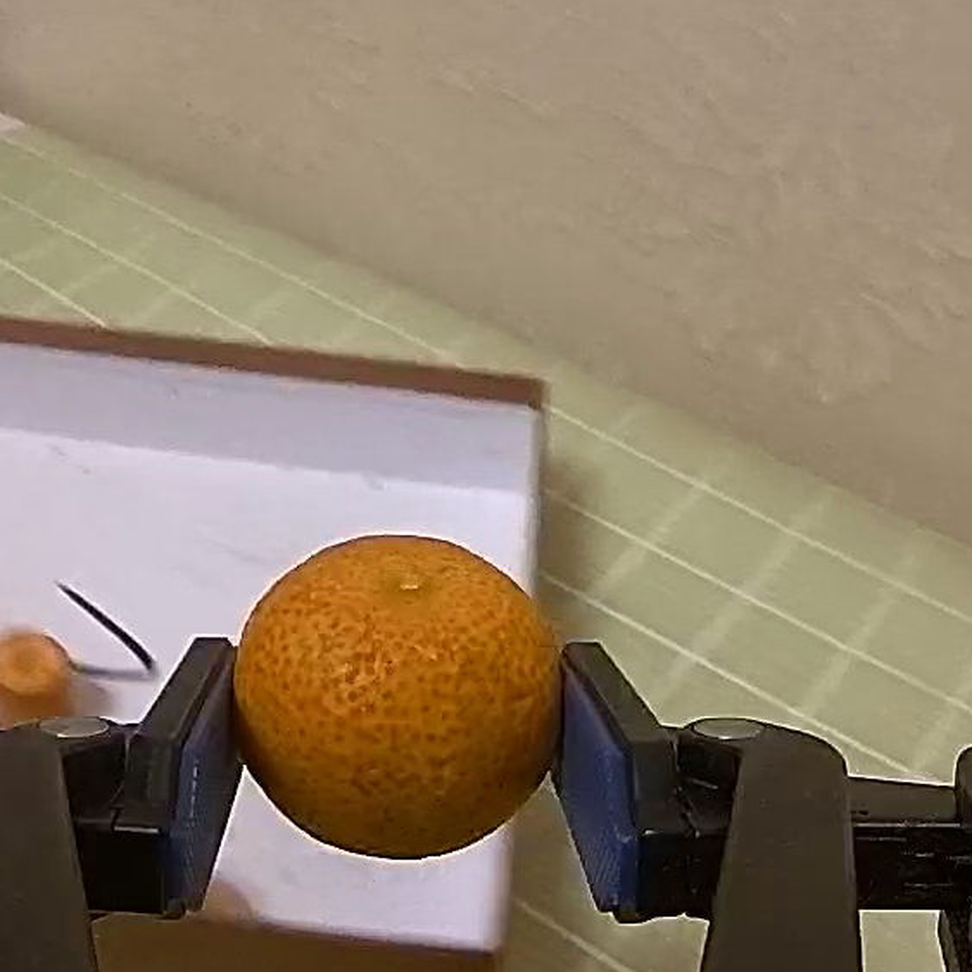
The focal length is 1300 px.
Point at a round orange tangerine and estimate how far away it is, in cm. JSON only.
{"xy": [396, 691], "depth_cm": 12.0}
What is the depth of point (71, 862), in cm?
7.7
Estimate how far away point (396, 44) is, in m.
0.519
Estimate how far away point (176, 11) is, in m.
0.598
